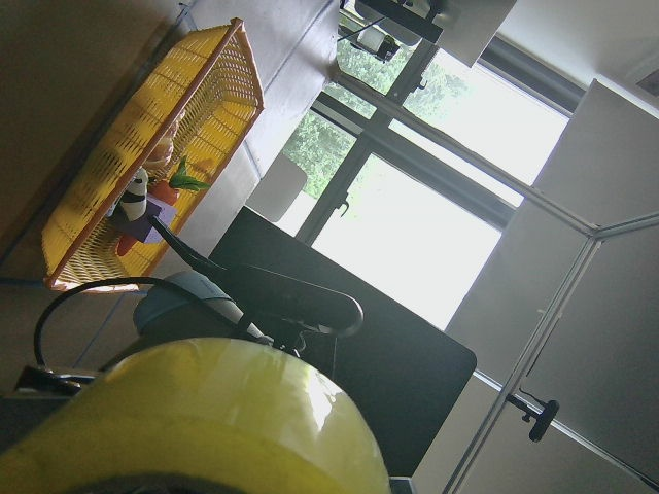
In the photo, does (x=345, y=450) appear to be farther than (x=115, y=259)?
No

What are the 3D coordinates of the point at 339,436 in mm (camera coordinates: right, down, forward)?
(2, 49, 126)

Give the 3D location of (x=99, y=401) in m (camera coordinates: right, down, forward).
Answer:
(-0.054, 0.036, 0.113)

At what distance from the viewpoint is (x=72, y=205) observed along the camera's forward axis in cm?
56.3

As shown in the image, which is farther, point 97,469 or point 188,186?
point 188,186

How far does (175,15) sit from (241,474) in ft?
2.01

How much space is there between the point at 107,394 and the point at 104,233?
66.4 centimetres

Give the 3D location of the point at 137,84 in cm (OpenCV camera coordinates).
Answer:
(-23.9, -20.5, 59.5)

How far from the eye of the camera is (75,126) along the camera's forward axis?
53.5cm

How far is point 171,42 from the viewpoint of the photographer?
0.61 metres

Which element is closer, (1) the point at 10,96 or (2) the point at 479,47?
(1) the point at 10,96

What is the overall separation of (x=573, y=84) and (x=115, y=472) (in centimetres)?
330.1

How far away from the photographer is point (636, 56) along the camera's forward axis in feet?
7.75

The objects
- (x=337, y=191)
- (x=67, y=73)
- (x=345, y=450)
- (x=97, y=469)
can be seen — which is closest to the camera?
(x=97, y=469)

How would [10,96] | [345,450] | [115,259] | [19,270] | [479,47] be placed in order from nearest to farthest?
[345,450], [10,96], [19,270], [115,259], [479,47]

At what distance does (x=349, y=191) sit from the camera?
287.5 cm

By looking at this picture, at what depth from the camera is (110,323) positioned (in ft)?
3.15

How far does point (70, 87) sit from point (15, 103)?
65 millimetres

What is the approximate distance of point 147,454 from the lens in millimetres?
103

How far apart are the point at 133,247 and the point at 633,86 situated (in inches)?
110.64

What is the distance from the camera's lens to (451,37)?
1.30 m

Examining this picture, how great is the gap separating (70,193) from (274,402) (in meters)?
0.55

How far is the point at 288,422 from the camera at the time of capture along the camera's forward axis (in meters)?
0.12
